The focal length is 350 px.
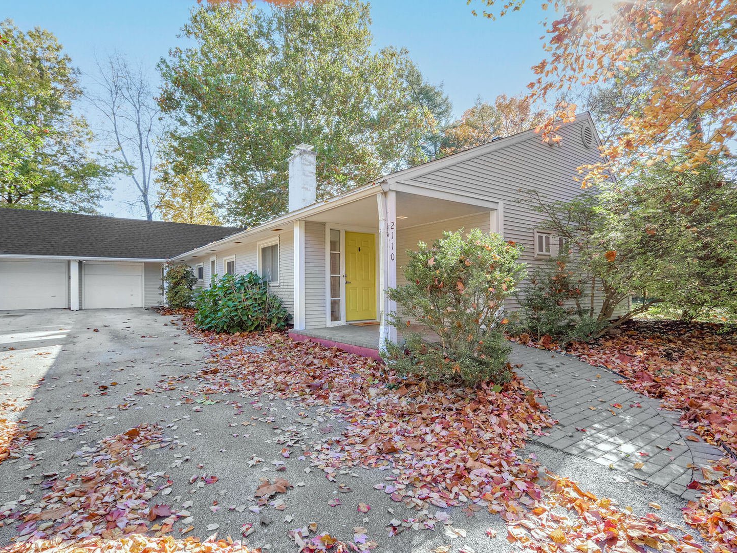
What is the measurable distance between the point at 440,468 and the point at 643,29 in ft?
21.8

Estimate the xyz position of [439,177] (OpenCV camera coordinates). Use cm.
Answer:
(119, -168, 602)

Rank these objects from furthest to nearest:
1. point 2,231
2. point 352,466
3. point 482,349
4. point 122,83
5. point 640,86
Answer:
1. point 122,83
2. point 2,231
3. point 640,86
4. point 482,349
5. point 352,466

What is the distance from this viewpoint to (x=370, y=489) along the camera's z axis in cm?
253

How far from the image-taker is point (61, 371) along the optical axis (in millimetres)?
5212

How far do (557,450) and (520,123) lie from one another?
17766mm

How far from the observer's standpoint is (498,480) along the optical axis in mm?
2612

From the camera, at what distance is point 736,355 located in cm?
582

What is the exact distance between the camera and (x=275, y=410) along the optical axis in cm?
392

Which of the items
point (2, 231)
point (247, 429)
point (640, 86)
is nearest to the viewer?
point (247, 429)

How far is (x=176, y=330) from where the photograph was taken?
938cm

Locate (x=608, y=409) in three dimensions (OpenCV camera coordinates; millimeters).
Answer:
(2606, 1453, 3944)

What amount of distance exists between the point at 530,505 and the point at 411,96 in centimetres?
2078

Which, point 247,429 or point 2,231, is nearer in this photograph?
point 247,429

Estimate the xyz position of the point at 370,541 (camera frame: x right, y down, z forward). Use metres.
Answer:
(0.01, 1.52, 2.01)

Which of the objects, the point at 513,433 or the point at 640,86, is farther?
the point at 640,86

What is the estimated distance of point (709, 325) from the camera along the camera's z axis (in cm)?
766

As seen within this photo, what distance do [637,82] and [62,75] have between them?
86.9 ft

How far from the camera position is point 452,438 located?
323 cm

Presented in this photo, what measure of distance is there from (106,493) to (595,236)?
749 centimetres

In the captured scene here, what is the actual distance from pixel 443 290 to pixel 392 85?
54.5ft

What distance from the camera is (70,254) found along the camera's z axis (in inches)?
546

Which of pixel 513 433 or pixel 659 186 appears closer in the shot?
pixel 513 433
